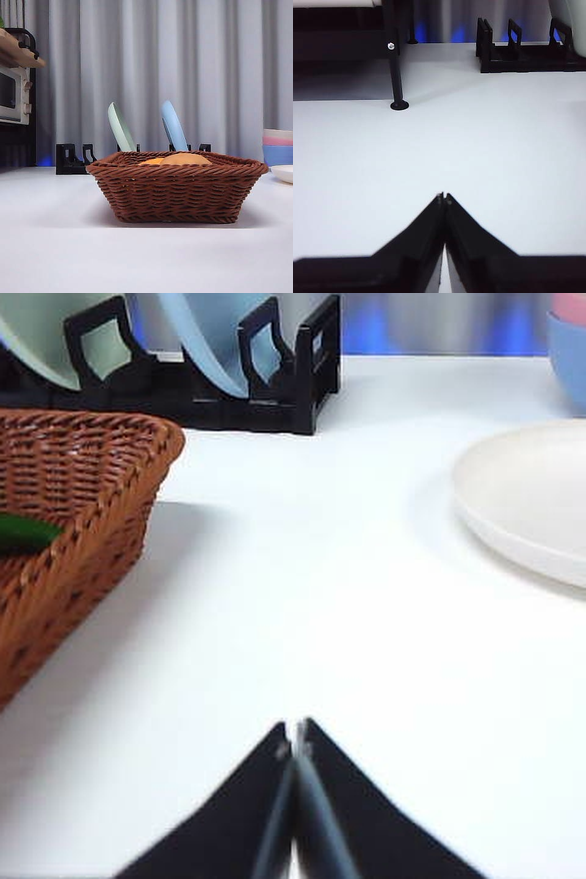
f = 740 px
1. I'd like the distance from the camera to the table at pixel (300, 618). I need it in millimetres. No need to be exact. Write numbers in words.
Three hundred sixty-six millimetres.
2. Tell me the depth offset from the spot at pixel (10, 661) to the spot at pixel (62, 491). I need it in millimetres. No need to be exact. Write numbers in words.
One hundred forty millimetres.
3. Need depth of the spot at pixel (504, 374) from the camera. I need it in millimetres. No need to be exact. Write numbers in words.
Seven hundred two millimetres.
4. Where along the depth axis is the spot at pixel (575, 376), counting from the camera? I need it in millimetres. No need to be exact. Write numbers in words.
Five hundred forty-three millimetres.
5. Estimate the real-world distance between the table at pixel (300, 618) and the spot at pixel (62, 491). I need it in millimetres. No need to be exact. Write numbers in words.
One hundred seventy-three millimetres.
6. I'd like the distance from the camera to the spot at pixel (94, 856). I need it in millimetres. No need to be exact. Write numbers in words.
Two hundred forty-eight millimetres.
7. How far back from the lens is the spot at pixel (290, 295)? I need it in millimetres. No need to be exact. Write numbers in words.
Seven hundred sixty-nine millimetres.
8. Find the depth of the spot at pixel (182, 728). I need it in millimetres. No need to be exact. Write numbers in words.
Three hundred one millimetres.
